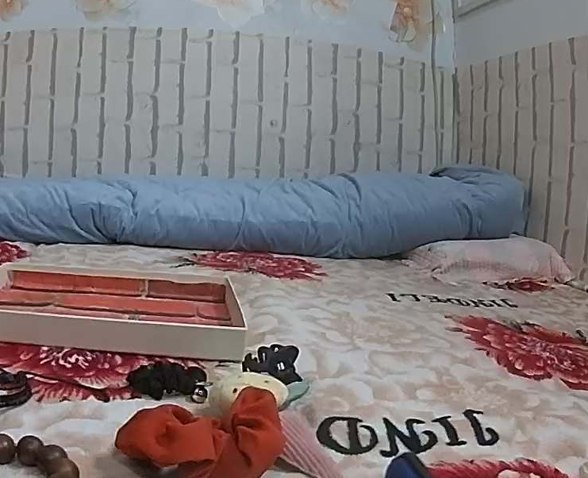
**Question:** Depth reading at the surface at (393, 13)? In metres, please.
**Answer:** About 1.58m

**Question:** The surface at (353, 363) closer than the surface at (179, 63)? Write 1 for yes and 0 for no.
**Answer:** 1

**Question:** How far does the surface at (501, 111) lie from the point of view of this shot? In metres, please.
**Answer:** About 1.40m

**Question:** Estimate depth: the surface at (290, 164). In metres, please.
**Answer:** About 1.56m

**Question:** How far do you reckon the surface at (393, 13) is from the surface at (213, 62)? In metres, please.
**Answer:** About 0.66m

**Question:** Work out how far the surface at (144, 252) is from the camera's viewpoint. In metres, please.
**Answer:** About 0.98m

